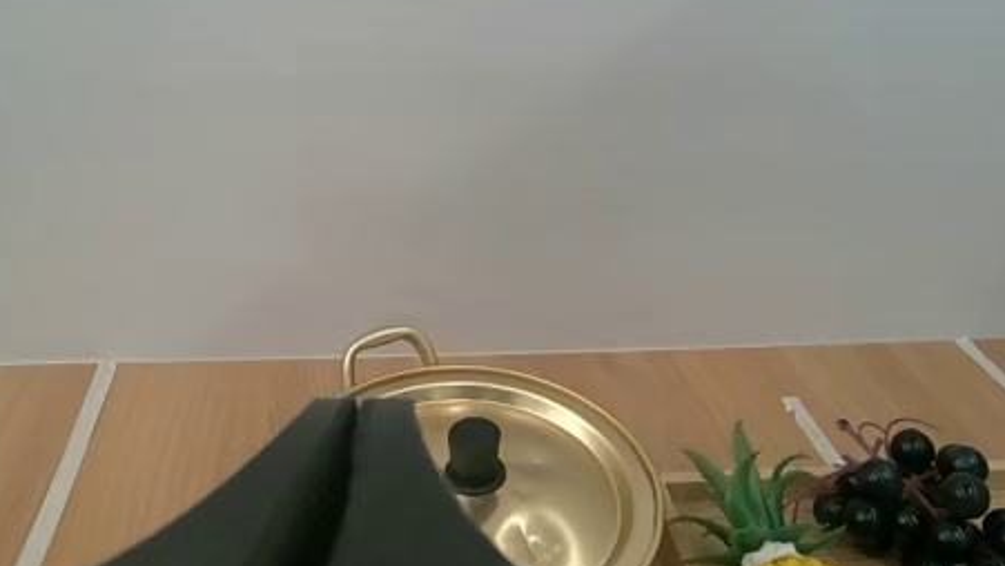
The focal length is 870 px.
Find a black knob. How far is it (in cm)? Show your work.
Location: (475, 473)
Endpoints: (475, 417), (475, 495)
Size in pixels = 495 - 417 = 78 px
Real size ≈ 3.3 cm
Depth = focal length * real size / size in pixels = 870 * 3.3 / 78 = 36.8 cm
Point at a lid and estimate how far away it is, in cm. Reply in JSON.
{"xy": [551, 477], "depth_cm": 39.0}
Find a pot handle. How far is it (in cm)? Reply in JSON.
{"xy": [382, 335], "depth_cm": 45.8}
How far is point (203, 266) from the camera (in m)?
0.548
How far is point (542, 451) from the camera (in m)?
0.410
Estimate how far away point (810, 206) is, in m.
0.574
